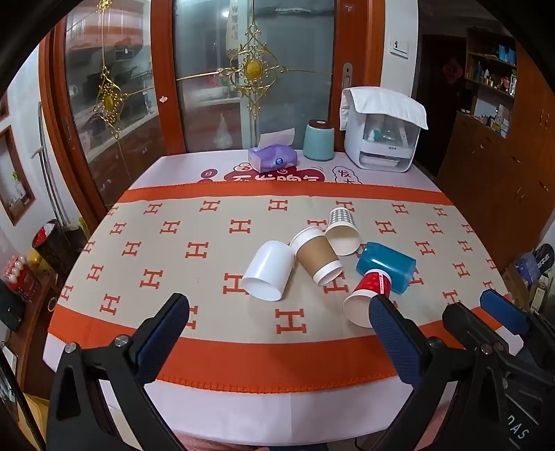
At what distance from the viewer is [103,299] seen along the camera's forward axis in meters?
0.311

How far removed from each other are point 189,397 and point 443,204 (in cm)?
85.2

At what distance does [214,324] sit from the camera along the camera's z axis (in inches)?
12.06

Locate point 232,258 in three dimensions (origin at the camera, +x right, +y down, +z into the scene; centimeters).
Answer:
(-8.5, 4.5, 40.5)

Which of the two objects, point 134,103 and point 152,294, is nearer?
point 152,294

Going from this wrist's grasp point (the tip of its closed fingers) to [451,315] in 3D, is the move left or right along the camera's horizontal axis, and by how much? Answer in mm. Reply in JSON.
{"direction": "right", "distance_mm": 106}

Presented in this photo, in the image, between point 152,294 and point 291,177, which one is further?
point 291,177

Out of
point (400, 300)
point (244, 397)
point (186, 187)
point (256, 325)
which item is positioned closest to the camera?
point (244, 397)

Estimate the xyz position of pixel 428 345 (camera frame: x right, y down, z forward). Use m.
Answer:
(0.060, 0.043, 0.060)

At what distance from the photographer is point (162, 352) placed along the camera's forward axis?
0.076 meters

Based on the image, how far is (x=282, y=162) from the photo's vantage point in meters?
0.651

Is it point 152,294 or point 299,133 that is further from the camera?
point 299,133

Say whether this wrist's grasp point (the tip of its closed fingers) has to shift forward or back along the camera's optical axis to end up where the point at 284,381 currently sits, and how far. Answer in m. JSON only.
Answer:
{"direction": "forward", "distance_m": 0.115}

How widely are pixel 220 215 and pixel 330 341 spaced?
14.35 inches

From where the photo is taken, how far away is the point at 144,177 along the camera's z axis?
0.661 m

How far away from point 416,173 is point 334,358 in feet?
2.622

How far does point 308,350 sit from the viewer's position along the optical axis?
0.916 feet

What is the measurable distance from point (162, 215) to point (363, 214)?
515mm

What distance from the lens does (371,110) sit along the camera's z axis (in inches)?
20.57

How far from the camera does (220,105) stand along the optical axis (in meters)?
0.705

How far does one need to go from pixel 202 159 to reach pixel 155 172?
18.7cm

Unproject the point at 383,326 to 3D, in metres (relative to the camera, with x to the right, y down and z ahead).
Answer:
(0.052, 0.045, 0.088)

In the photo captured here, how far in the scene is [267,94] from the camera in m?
0.687

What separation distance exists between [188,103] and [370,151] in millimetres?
710

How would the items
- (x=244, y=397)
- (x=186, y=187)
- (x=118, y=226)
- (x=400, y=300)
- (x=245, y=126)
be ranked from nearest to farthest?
(x=244, y=397)
(x=400, y=300)
(x=118, y=226)
(x=186, y=187)
(x=245, y=126)

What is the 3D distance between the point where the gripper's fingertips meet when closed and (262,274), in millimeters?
186

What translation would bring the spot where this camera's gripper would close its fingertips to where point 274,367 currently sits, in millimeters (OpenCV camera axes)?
(-3, 152, 130)
